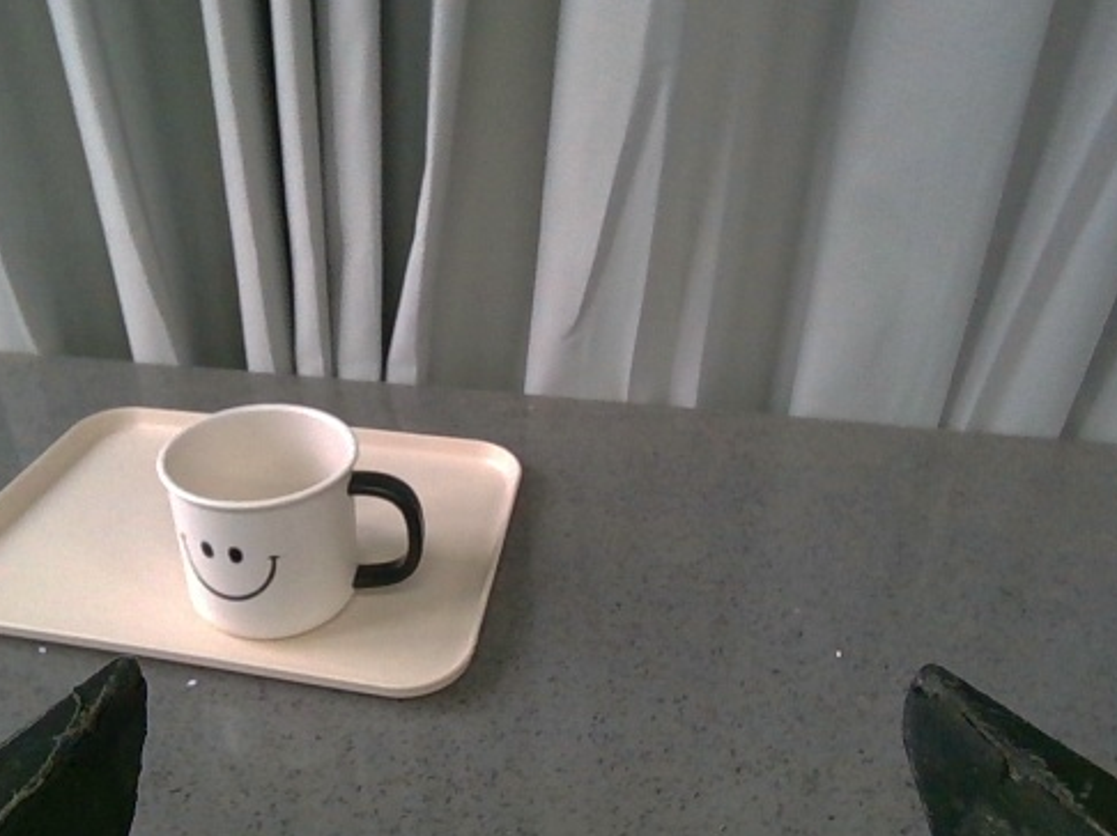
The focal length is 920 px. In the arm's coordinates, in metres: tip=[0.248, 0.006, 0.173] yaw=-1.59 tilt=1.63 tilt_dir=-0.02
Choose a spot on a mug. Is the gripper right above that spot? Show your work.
Mug: at (253, 554)
Where the gripper would land: below the picture
Gap right in the picture ≈ -0.100 m
Gap up in the picture ≈ 0.271 m
Picture right, in the arm's axes = (cos(yaw), sin(yaw)) = (cos(-1.59), sin(-1.59)) = (-0.019, -1.000)
Picture up, in the arm's axes = (-sin(yaw), cos(yaw)) = (1.000, -0.019)
Move = gap right × picture right + gap up × picture up = -0.100 × (-0.019, -1.000) + 0.271 × (1.000, -0.019) = (0.273, 0.095) m
Target = tip + move = (0.248, 0.006) + (0.273, 0.095) = (0.521, 0.101) m
Distance to move = √(0.273² + 0.095²) = 0.289 m
Lined up (within 0.02 m)? 0.289 ≥ 0.02, so no
